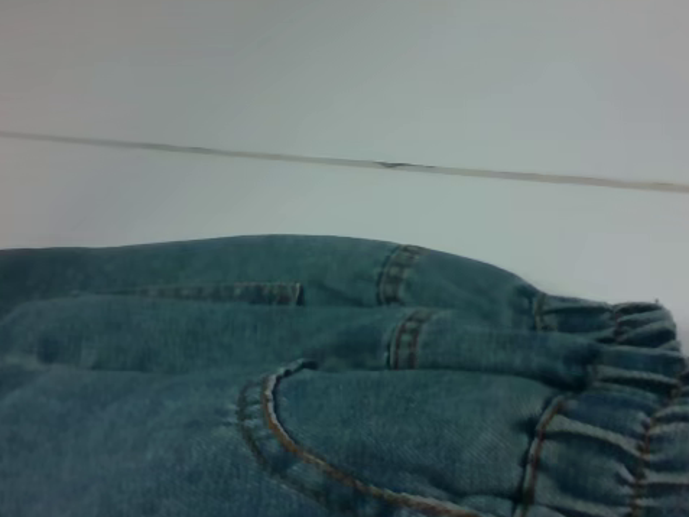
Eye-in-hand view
Give the pixel coordinates of the waist. Format: JSON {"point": [644, 458]}
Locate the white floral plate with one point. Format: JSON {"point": null}
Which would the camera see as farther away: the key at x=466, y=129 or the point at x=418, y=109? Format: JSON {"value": null}
distance camera the point at x=529, y=302
I need it in inches. Format: JSON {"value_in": 11.3}
